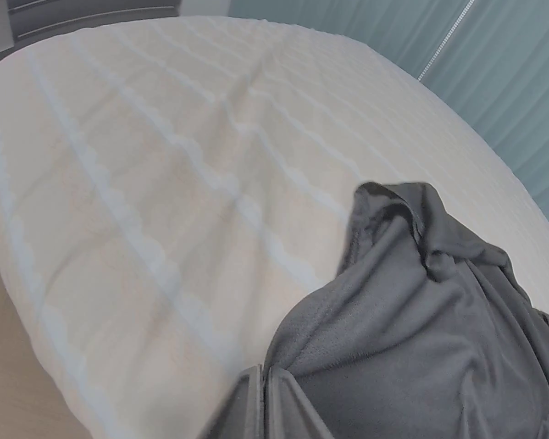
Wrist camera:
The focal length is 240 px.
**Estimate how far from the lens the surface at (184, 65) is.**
287mm.

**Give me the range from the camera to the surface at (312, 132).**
279mm.

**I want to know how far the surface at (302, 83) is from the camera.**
364mm.

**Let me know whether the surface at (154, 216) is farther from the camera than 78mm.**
Yep.

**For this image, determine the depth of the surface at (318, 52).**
556mm.

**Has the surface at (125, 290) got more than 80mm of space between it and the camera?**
Yep.

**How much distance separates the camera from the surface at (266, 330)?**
132mm.

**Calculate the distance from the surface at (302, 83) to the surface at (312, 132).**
145mm.

